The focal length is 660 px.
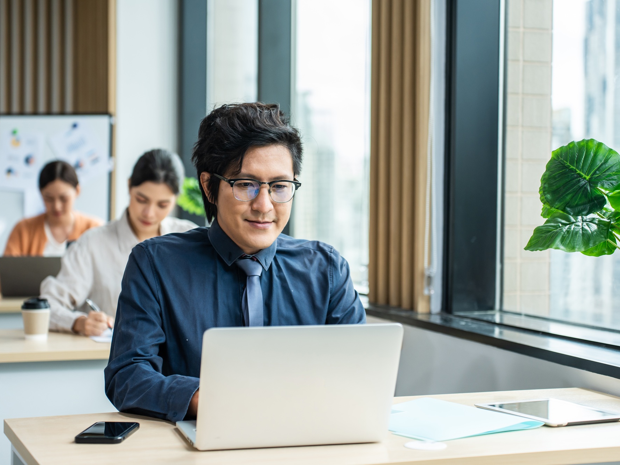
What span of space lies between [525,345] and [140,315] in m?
1.09

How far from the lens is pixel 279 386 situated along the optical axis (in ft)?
3.47

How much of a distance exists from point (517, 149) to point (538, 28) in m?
0.42

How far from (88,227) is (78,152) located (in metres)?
0.66

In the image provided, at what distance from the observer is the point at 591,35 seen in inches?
81.6

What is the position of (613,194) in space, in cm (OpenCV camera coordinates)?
(66, -8, 142)

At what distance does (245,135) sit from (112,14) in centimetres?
394

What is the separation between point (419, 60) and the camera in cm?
244

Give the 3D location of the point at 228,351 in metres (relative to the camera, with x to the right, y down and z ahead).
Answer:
(-0.13, 0.19, 1.03)

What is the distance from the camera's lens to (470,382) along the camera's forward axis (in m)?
2.12

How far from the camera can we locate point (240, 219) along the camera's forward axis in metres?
1.50

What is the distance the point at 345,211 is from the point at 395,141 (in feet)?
3.41

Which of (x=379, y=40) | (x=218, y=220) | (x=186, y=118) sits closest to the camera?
(x=218, y=220)

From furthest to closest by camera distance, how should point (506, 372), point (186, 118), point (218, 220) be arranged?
point (186, 118) > point (506, 372) > point (218, 220)

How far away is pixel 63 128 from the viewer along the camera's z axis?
454 cm

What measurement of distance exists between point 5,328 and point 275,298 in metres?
2.05

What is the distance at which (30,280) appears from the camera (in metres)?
3.25

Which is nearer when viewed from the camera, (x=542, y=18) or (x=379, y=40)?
(x=542, y=18)

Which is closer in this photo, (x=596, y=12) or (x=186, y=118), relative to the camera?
(x=596, y=12)

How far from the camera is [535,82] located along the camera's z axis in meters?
2.29

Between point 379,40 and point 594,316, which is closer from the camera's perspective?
point 594,316

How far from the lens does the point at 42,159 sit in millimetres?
4513

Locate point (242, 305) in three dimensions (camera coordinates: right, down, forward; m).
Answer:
(-0.16, 0.17, 1.52)
